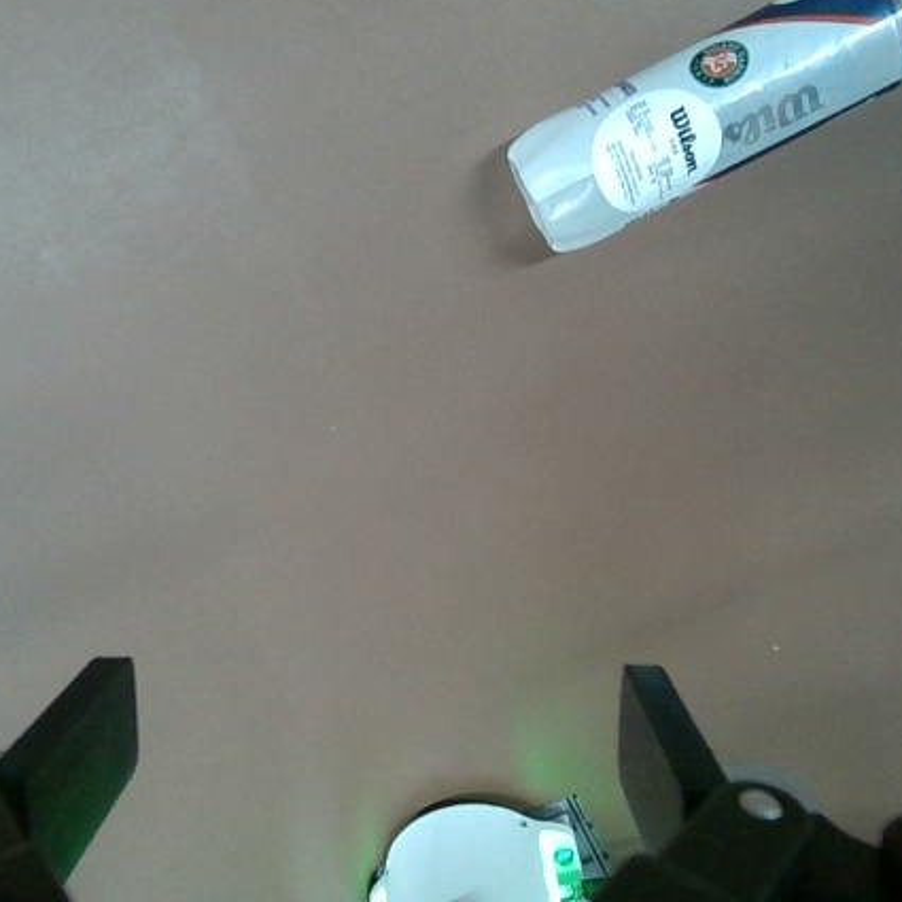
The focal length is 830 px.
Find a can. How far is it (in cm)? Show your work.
Position in the image: (712, 107)
Opposite edges: (690, 46), (749, 161)
Size in pixels = sqrt((749 - 690)**2 + (161 - 46)**2) = 129 px
True size ~ 6.9 cm
Distance = focal length * true size / size in pixels = 830 * 6.9 / 129 = 44.4 cm
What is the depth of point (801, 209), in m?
0.521
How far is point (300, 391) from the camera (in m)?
0.554
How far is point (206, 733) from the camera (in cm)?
65.4
